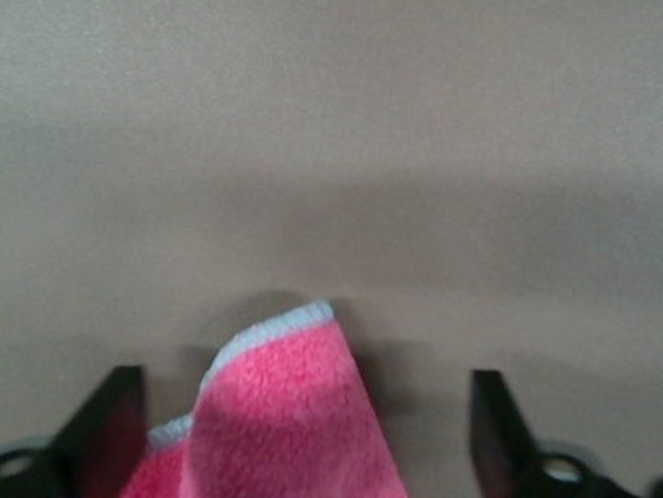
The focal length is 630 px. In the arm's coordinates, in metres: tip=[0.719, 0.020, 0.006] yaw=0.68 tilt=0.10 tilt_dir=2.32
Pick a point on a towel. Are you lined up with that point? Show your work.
Towel: pixel (277, 464)
Spot straight below the gripper: (313, 391)
Gap right in the image ≈ -0.007 m
Gap up in the image ≈ -0.007 m
Image right, in the arm's axes = (cos(yaw), sin(yaw)) = (cos(0.68), sin(0.68)) = (0.778, 0.629)
Image up, in the arm's axes = (-sin(yaw), cos(yaw)) = (-0.629, 0.778)
Move = gap right × image right + gap up × image up = -0.007 × (0.778, 0.629) + (-0.007) × (-0.629, 0.778) = (-0.001, -0.010) m
Goal = tip + move = (0.719, 0.020) + (-0.001, -0.010) = (0.718, 0.010) m
Distance to move = √((-0.001)² + (-0.010)²) = 0.010 m
Lined up (within 0.02 m)? 0.010 < 0.02, so yes
